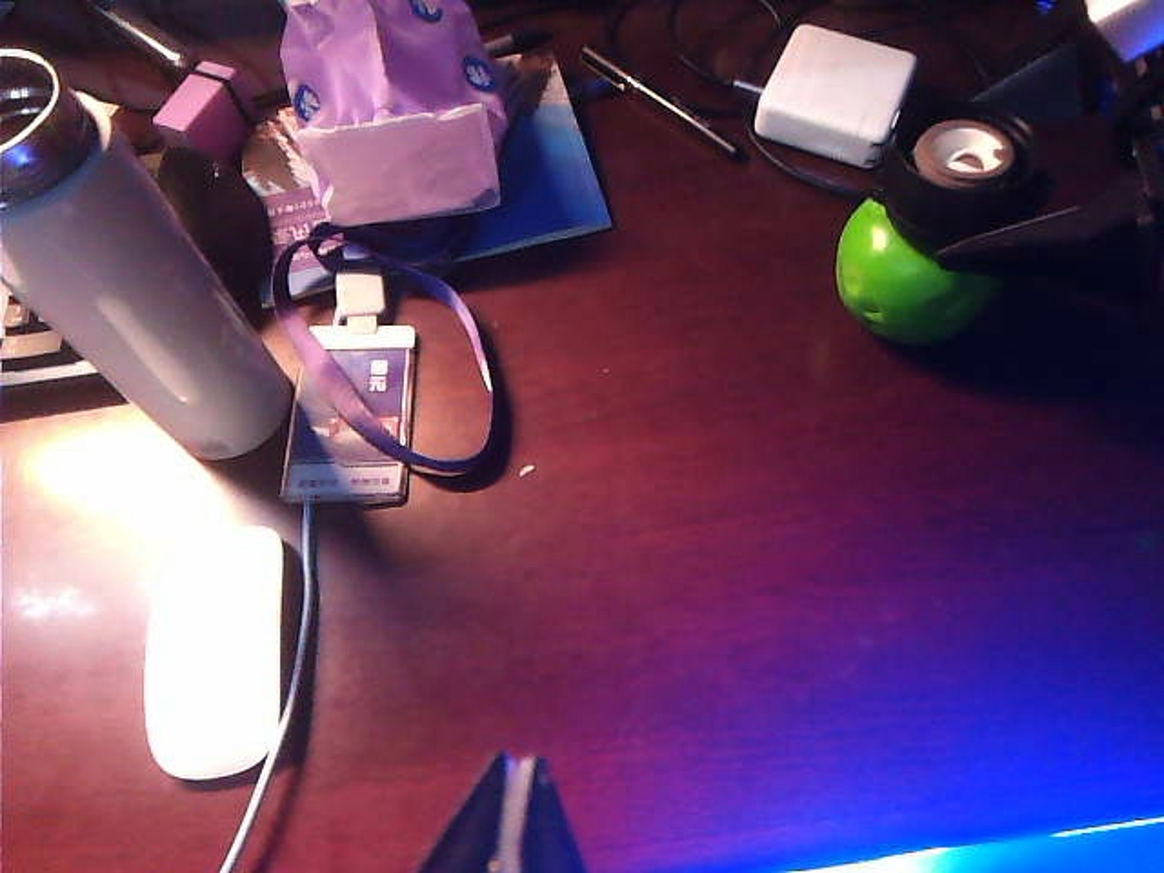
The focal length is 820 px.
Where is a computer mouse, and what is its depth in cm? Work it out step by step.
Position in the image: (215, 604)
Opposite edges: (210, 779), (215, 534)
Size in the image = √((215 − 210)² + (779 − 534)²) = 245 px
Real size ≈ 11.1 cm
Distance from the camera = focal length × real size / size in the image = 820 × 11.1 / 245 = 37.2 cm
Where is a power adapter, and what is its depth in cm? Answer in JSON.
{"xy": [833, 91], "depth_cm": 49.4}
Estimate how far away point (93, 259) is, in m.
0.296
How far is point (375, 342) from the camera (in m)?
0.454
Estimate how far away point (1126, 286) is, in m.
0.338
